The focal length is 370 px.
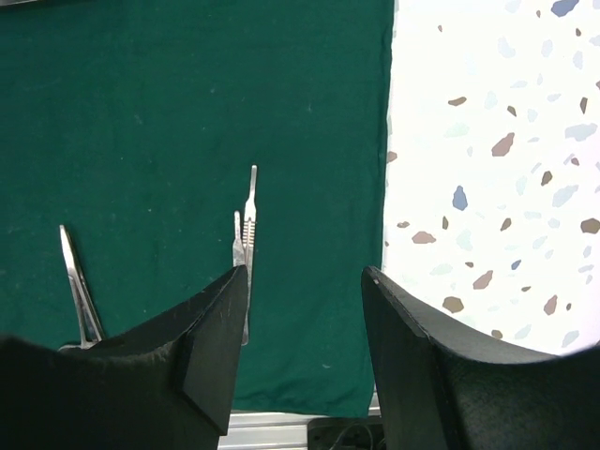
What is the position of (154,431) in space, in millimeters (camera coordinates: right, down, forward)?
(-27, 36, 65)

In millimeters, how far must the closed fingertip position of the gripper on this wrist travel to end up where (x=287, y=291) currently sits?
177

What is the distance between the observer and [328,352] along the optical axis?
0.342m

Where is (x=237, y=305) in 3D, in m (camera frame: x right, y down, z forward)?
(-0.024, 0.026, 0.128)

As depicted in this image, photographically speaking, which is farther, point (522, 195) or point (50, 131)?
point (522, 195)

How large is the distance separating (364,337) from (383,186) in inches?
5.56

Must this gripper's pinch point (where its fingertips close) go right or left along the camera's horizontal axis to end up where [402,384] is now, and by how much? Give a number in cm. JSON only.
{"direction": "right", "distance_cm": 2.4}

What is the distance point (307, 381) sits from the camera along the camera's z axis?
13.64 inches

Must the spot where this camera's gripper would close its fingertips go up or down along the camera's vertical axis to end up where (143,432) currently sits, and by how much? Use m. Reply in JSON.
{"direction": "down", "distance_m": 0.016}

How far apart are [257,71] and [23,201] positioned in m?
0.209

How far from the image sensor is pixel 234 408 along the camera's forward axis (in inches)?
13.72

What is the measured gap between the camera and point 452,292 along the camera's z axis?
0.334 metres

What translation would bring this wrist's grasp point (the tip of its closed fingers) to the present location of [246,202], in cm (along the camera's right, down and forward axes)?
(-4.8, -4.0, 14.7)

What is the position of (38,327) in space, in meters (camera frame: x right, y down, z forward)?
(-0.236, 0.085, 0.320)

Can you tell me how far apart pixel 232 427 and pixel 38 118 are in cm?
32.1

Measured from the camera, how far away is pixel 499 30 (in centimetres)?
26.8

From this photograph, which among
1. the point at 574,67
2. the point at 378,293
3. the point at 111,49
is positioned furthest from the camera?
the point at 574,67

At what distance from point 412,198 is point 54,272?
30.5 cm

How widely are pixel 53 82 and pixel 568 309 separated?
47.4cm

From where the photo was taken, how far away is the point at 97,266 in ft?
1.003

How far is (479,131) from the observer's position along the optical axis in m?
0.290

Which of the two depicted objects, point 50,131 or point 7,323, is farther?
point 7,323

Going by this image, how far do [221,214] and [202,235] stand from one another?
24 mm

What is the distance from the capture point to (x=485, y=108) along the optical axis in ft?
0.933

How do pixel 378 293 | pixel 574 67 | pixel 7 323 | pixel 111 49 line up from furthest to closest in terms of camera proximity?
pixel 7 323 > pixel 574 67 > pixel 111 49 > pixel 378 293

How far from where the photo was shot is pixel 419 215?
309 mm

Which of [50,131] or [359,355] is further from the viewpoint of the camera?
[359,355]
